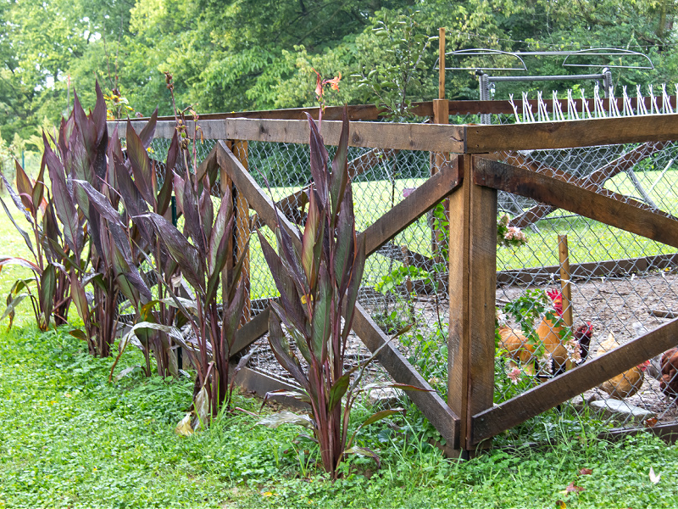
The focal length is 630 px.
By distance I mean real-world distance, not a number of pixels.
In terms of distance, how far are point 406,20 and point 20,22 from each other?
109ft

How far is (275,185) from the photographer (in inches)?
135

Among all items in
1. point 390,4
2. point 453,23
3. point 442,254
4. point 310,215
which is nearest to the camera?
point 310,215

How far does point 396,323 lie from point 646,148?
2841 mm

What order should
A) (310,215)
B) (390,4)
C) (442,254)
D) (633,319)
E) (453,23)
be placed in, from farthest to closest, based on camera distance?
(390,4) → (453,23) → (633,319) → (442,254) → (310,215)

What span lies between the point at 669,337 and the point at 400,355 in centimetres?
109

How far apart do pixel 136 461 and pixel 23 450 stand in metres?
0.51

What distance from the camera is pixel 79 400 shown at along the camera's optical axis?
10.5 feet

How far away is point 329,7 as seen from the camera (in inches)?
827

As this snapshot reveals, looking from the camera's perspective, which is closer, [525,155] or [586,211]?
[586,211]

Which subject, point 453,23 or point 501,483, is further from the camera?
point 453,23

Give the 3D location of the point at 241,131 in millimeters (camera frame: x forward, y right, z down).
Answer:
(3228, -504, -630)

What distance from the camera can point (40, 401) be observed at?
3142mm

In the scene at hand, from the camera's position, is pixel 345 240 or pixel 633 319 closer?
pixel 345 240

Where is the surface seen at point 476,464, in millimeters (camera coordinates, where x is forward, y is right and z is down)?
(2361, 515, 785)

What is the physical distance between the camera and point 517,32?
62.8 feet

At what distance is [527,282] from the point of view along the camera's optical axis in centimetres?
508

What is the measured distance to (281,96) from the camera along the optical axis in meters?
17.0

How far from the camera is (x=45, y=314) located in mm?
4204

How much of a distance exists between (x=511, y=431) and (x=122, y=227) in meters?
2.11

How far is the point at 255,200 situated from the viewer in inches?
119

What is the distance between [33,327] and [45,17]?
31411mm

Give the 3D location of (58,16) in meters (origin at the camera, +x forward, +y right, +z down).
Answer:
(29.67, -13.29, -11.28)
